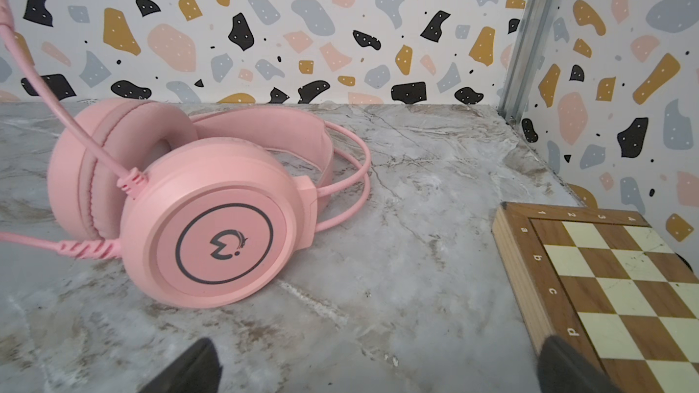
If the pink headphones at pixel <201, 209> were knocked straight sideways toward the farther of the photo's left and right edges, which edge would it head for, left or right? right
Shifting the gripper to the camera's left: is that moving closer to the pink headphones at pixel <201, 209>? yes
